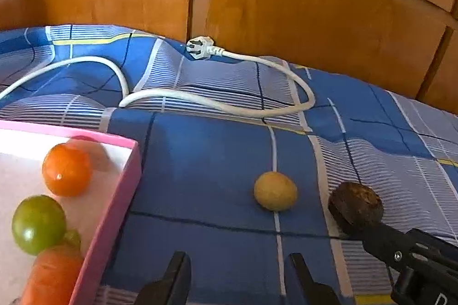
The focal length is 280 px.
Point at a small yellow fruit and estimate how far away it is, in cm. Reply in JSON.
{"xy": [276, 191], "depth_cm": 17.7}
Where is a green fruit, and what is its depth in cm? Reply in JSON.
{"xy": [39, 220], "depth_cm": 11.5}
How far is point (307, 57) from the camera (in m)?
0.365
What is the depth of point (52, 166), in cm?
14.2
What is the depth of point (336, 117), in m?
0.269
